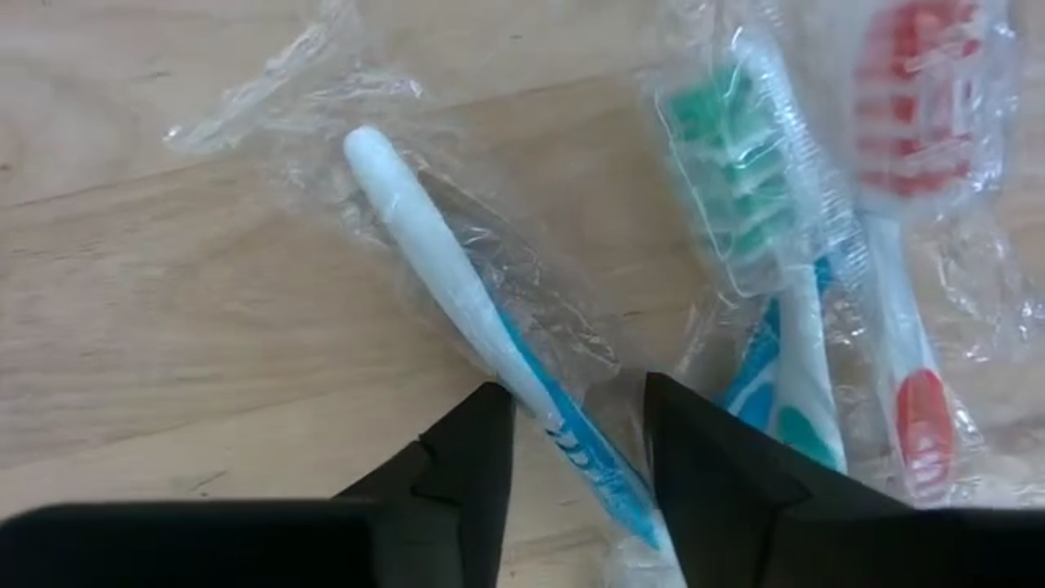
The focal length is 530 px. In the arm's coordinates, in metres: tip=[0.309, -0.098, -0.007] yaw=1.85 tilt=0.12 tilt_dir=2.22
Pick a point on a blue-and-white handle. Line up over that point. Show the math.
Blue-and-white handle: pixel (570, 449)
Where the gripper would land: (575, 391)
Error right in the picture ~ -0.002 m
Error up in the picture ~ -0.010 m
Picture right, in the arm's axes = (cos(yaw), sin(yaw)) = (cos(1.85), sin(1.85)) = (-0.276, 0.961)
Picture up, in the arm's axes = (-sin(yaw), cos(yaw)) = (-0.961, -0.276)
Move = error right * picture right + error up * picture up = -0.002 * (-0.276, 0.961) + (-0.010) * (-0.961, -0.276) = (0.010, 0.001) m
New position = tip + move = (0.309, -0.098) + (0.010, 0.001) = (0.319, -0.097) m
Distance to move = sqrt(0.010**2 + 0.001**2) = 0.010 m
Lined up to begin with (within 0.02 m)? 0.010 < 0.02, so yes
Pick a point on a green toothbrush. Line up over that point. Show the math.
Green toothbrush: pixel (760, 164)
Where the gripper would land: (575, 391)
Error right in the picture ~ 0.039 m
Error up in the picture ~ 0.044 m
Picture right, in the arm's axes = (cos(yaw), sin(yaw)) = (cos(1.85), sin(1.85)) = (-0.276, 0.961)
Picture up, in the arm's axes = (-sin(yaw), cos(yaw)) = (-0.961, -0.276)
Move = error right * picture right + error up * picture up = 0.039 * (-0.276, 0.961) + 0.044 * (-0.961, -0.276) = (-0.053, 0.025) m
New position = tip + move = (0.309, -0.098) + (-0.053, 0.025) = (0.256, -0.073) m
Distance to move = sqrt((-0.053)**2 + 0.025**2) = 0.059 m
Lined up to begin with (within 0.02 m)? 0.059 >= 0.02, so no
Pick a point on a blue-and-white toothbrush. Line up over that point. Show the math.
Blue-and-white toothbrush: pixel (466, 311)
Where the gripper would land: (575, 391)
Error right in the picture ~ -0.021 m
Error up in the picture ~ 0.017 m
Picture right, in the arm's axes = (cos(yaw), sin(yaw)) = (cos(1.85), sin(1.85)) = (-0.276, 0.961)
Picture up, in the arm's axes = (-sin(yaw), cos(yaw)) = (-0.961, -0.276)
Move = error right * picture right + error up * picture up = -0.021 * (-0.276, 0.961) + 0.017 * (-0.961, -0.276) = (-0.011, -0.025) m
New position = tip + move = (0.309, -0.098) + (-0.011, -0.025) = (0.298, -0.123) m
Distance to move = sqrt((-0.011)**2 + (-0.025)**2) = 0.027 m
Lined up to begin with (within 0.02 m)? 0.027 >= 0.02, so no
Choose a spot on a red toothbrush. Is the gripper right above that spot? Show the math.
Red toothbrush: pixel (892, 281)
Where the gripper would land: (575, 391)
Error right in the picture ~ 0.069 m
Error up in the picture ~ 0.020 m
Picture right, in the arm's axes = (cos(yaw), sin(yaw)) = (cos(1.85), sin(1.85)) = (-0.276, 0.961)
Picture up, in the arm's axes = (-sin(yaw), cos(yaw)) = (-0.961, -0.276)
Move = error right * picture right + error up * picture up = 0.069 * (-0.276, 0.961) + 0.020 * (-0.961, -0.276) = (-0.038, 0.061) m
New position = tip + move = (0.309, -0.098) + (-0.038, 0.061) = (0.271, -0.037) m
Distance to move = sqrt((-0.038)**2 + 0.061**2) = 0.072 m
Lined up (within 0.02 m)? 0.072 >= 0.02, so no
